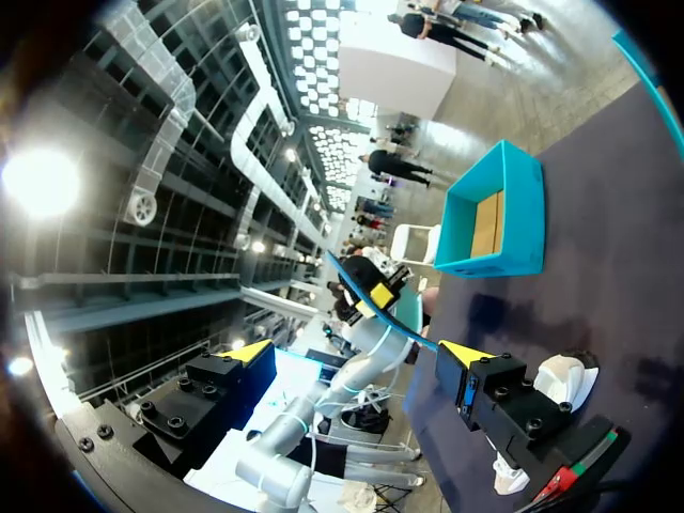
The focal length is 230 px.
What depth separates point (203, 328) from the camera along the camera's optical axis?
18.170ft

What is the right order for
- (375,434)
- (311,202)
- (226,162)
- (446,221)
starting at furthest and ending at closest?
(311,202) > (226,162) > (375,434) > (446,221)

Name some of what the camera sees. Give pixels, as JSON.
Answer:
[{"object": "shoe", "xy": [561, 379]}]

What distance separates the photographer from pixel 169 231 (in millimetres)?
3836

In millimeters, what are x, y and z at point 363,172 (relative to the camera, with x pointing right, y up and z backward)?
(238, 3076, -7261)

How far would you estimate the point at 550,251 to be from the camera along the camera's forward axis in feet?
1.167

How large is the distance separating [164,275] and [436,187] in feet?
20.876

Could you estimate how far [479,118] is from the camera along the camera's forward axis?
2.366 meters

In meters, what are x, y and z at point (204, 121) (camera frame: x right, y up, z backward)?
(-3.507, 3.260, -3.525)

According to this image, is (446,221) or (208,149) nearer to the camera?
(446,221)

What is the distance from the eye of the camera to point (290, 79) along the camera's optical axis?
509.0 centimetres

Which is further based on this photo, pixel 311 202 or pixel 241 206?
pixel 311 202

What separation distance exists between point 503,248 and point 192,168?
586.9 centimetres

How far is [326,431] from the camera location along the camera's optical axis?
2708 mm

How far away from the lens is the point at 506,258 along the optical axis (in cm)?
37.5

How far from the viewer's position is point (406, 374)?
3143mm

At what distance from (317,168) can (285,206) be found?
1870mm

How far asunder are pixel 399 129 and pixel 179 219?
23.069 feet
